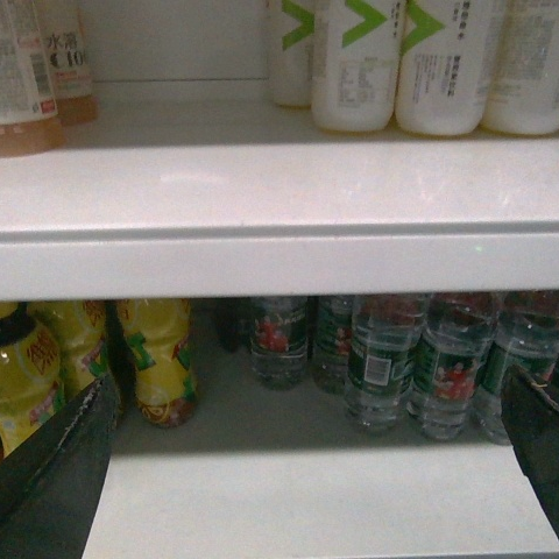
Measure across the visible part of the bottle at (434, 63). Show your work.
Actual span ≈ 6.4 cm
Endpoints: (401, 60), (493, 70)
Span in the image = sqrt((493 - 401)^2 + (70 - 60)^2) = 93 px
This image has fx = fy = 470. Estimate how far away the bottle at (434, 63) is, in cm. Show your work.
Distance = focal length * actual span / span in the image = 470 * 6.4 / 93 = 32.3 cm
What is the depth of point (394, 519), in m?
0.401
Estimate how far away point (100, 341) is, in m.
0.424
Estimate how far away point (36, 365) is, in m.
0.348
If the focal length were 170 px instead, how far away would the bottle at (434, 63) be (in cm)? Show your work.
Distance = focal length * actual span / span in the image = 170 * 6.4 / 93 = 11.7 cm
